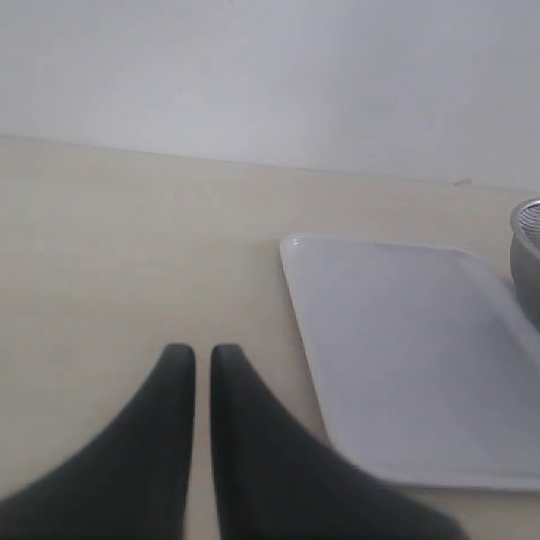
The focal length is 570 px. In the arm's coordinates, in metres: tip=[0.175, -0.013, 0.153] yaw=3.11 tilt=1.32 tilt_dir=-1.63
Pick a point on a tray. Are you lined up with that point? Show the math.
Tray: at (420, 361)
Where the gripper would land if lowered straight down: below the image
Error right in the image ≈ 0.172 m
Error up in the image ≈ 0.210 m
Image right, in the arm's axes = (cos(yaw), sin(yaw)) = (cos(3.11), sin(3.11)) = (-1.000, 0.032)
Image up, in the arm's axes = (-sin(yaw), cos(yaw)) = (-0.032, -1.000)
Move = error right × image right + error up × image up = 0.172 × (-1.000, 0.032) + 0.210 × (-0.032, -1.000) = (-0.179, -0.204) m
New position = tip + move = (0.175, -0.013) + (-0.179, -0.204) = (-0.004, -0.217) m
Distance to move = √((-0.179)² + (-0.204)²) = 0.271 m
Lined up (within 0.02 m)? 0.271 ≥ 0.02, so no
